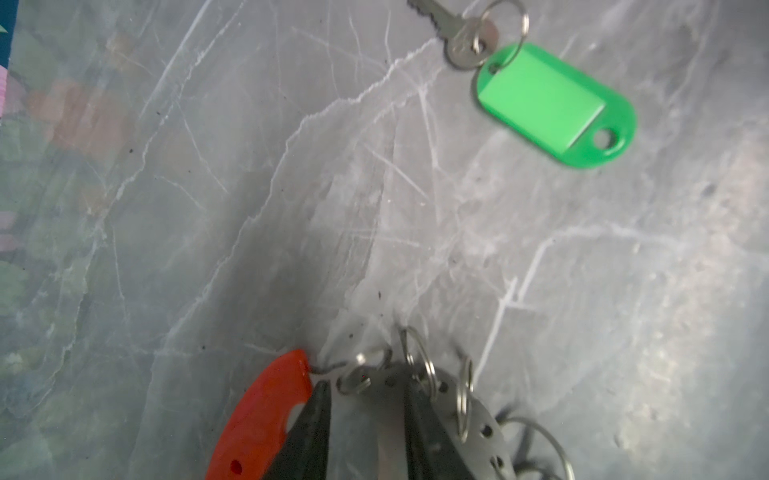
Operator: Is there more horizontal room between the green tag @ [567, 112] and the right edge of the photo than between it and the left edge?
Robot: no
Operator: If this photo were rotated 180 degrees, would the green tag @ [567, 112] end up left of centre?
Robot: yes
